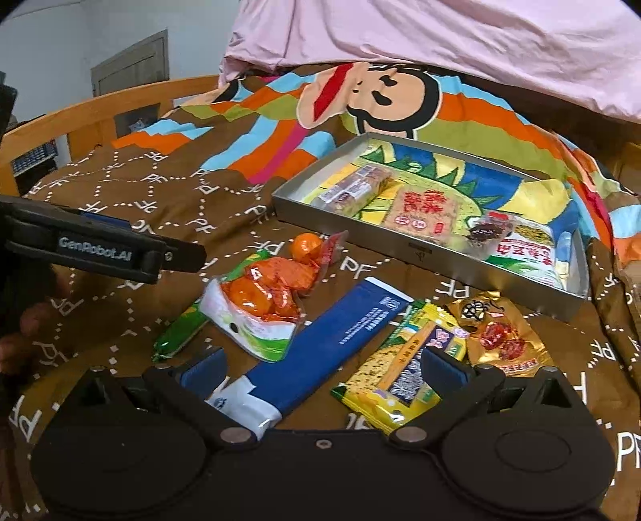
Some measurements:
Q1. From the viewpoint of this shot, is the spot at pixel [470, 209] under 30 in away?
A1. yes

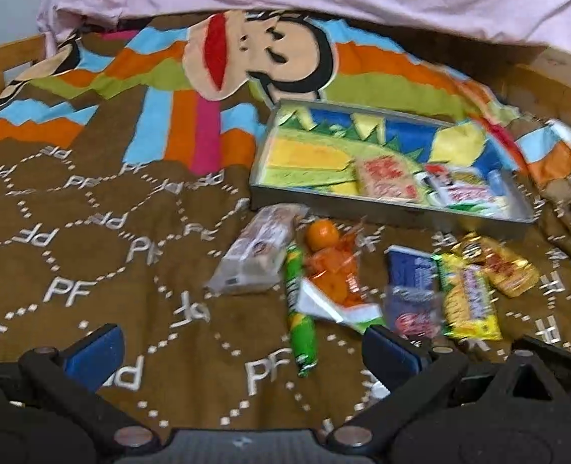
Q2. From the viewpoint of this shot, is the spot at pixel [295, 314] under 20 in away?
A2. yes

